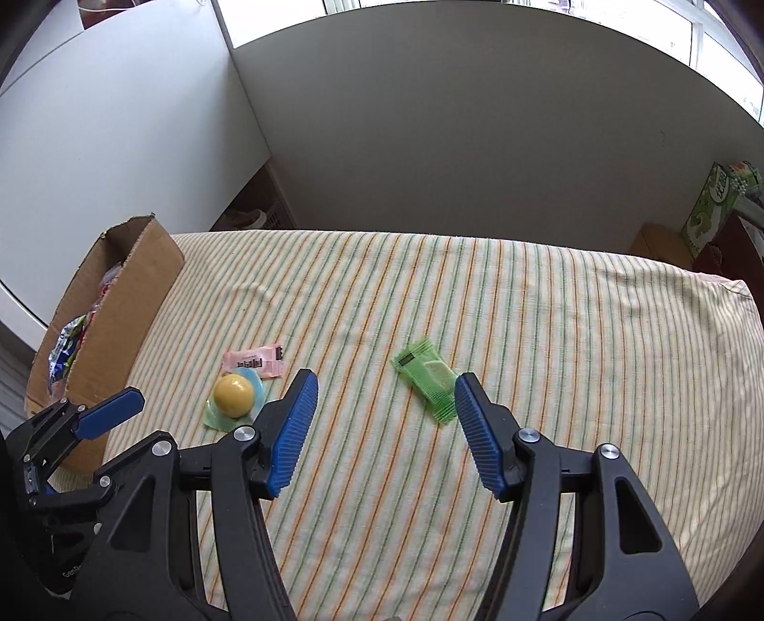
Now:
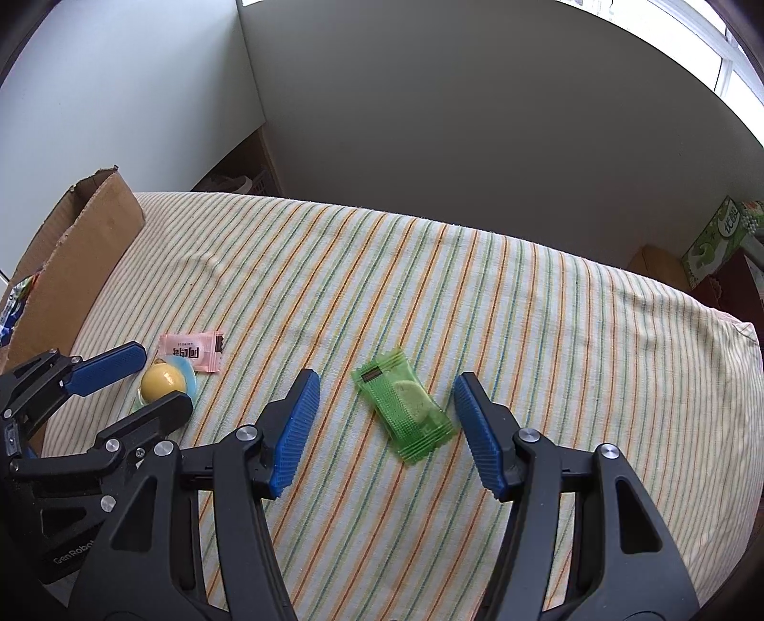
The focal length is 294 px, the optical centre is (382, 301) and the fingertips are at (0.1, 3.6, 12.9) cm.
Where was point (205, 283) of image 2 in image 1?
[257, 306]
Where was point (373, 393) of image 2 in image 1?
[409, 373]
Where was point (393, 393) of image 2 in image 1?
[425, 370]
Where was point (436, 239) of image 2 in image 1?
[444, 250]
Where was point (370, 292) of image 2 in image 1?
[397, 298]
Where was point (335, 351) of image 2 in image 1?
[376, 346]
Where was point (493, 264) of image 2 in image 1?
[491, 264]
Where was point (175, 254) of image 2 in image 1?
[224, 286]
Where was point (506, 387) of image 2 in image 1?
[511, 357]
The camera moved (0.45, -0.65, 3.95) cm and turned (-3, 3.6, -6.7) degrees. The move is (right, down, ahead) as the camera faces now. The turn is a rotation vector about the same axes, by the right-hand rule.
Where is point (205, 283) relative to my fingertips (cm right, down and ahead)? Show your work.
Match in image 1: (257, 306)
Lens distortion: too large to triangulate
Depth by eye ≈ 15.2 cm
Right of the camera ≈ -10.5 cm
Down from the camera ≈ -1.1 cm
Offset = (right, down, depth) − fingertips = (-10.5, -1.1, 15.2) − (0.1, 3.6, 12.9) = (-10.6, -4.7, 2.3) cm
Would closing now pinch that exact spot? no
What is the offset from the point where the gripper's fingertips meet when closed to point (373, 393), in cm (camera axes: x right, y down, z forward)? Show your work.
Match in image 1: (409, 373)
Lens distortion: small
Without the rotation = (409, 373) rotated by (3, -3.6, 6.7) degrees = (383, 358)
Parallax in y = 358 − 393 = -35 px
Pixels from centre = 358 − 301 = 57 px
Depth = (focal length × move down − pixels from centre × move ahead) ÷ parallax = (294 × (-0.65) − 57 × 3.95) ÷ (-35) = (-191.1 − 225.15) ÷ (-35) = -416.25 ÷ (-35) = 11.9 cm
Right of the camera = (x − centre x) × depth ÷ focal length = (373 − 382) × 11.9 ÷ 294 = -0.4 cm
Down from the camera = (y − centre y) × depth ÷ focal length = (393 − 301) × 11.9 ÷ 294 = 3.7 cm
Offset = (right, down, depth) − fingertips = (-0.4, 3.7, 11.9) − (0.1, 3.6, 12.9) = (-0.5, 0.1, -1.0) cm
Would closing now pinch that exact spot? yes
